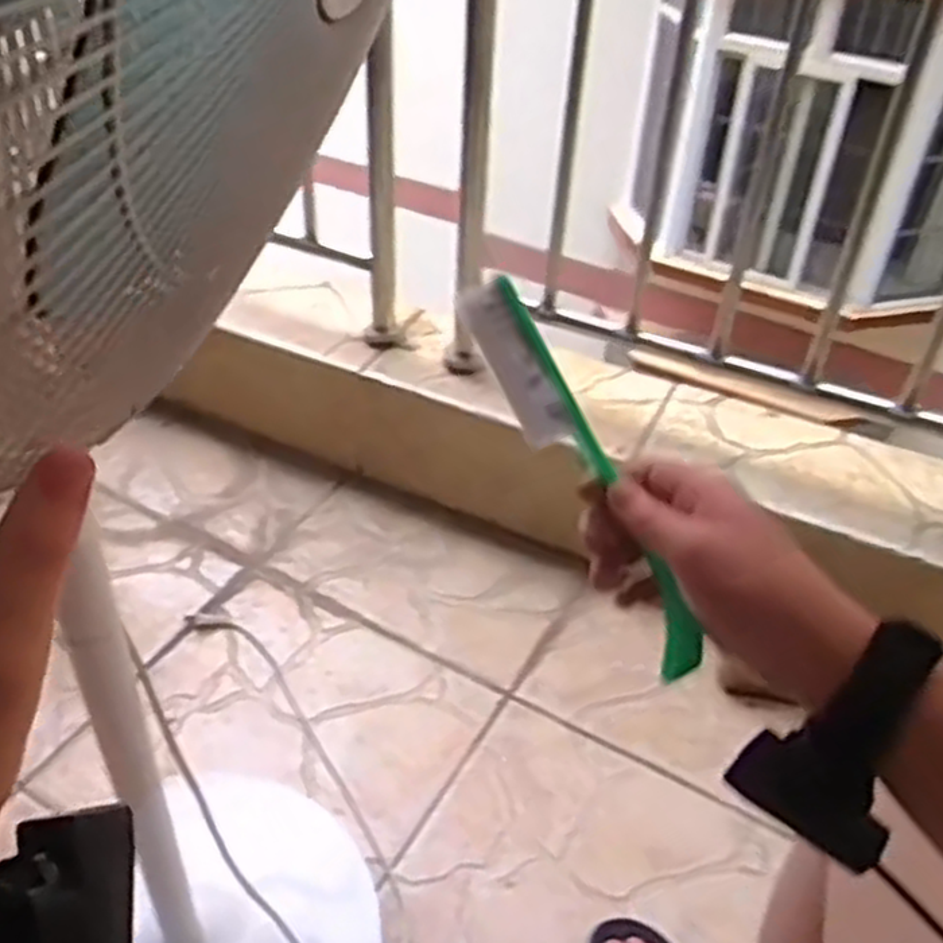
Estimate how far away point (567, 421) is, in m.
0.50
